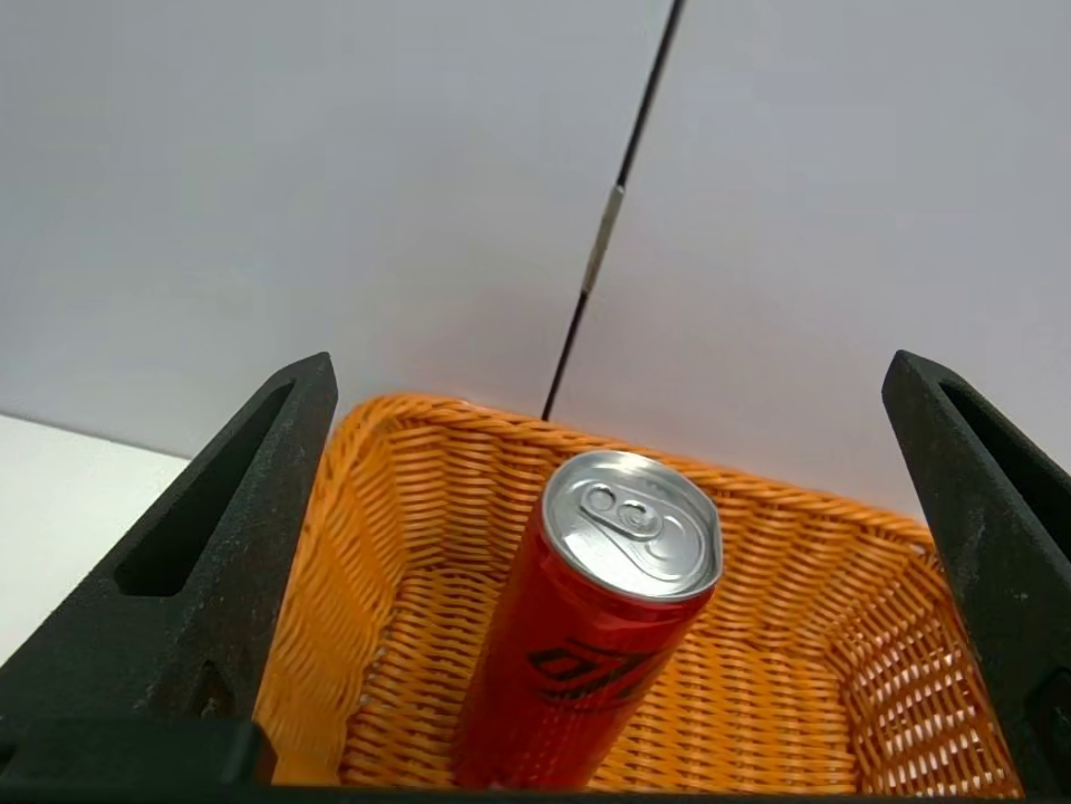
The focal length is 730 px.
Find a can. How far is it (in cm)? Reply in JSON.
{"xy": [595, 627], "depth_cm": 19.3}
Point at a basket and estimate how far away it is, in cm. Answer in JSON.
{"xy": [830, 668], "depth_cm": 36.0}
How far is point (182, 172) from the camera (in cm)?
27.7
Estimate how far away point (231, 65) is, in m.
0.249
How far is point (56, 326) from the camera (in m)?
0.334
